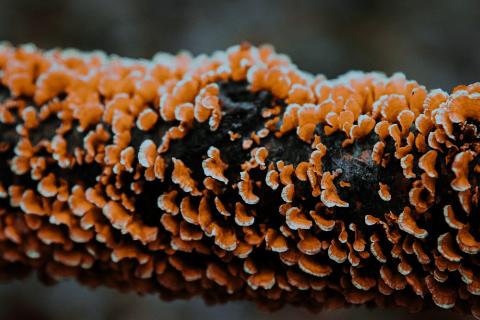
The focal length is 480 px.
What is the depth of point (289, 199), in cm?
20.4
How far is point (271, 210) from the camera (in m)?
0.216
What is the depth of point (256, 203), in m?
0.217
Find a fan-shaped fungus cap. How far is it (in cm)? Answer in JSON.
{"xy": [461, 171], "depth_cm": 18.1}
